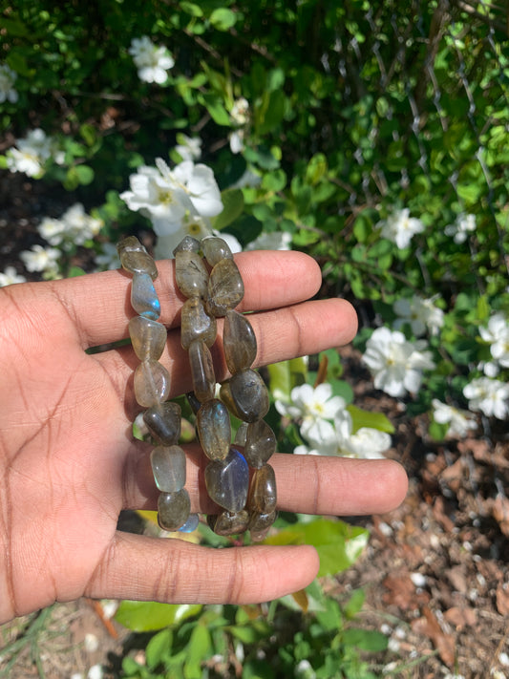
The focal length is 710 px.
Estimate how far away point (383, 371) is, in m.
0.245
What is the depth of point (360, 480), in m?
0.200
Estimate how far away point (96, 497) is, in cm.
18.6
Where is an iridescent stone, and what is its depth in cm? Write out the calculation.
Location: (228, 481)
Edge pixels: (228, 510), (231, 446)
Size in pixels = √((231 - 228)² + (510 - 446)²) = 64 px
Actual size ≈ 1.7 cm
Depth = focal length · actual size / size in pixels = 710 · 1.7 / 64 = 18.9 cm
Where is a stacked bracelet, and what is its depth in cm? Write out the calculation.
Location: (239, 393)
Edge pixels: (179, 244), (233, 534)
Size in pixels = √((233 - 179)² + (534 - 244)²) = 295 px
Actual size ≈ 7.9 cm
Depth = focal length · actual size / size in pixels = 710 · 7.9 / 295 = 19.0 cm
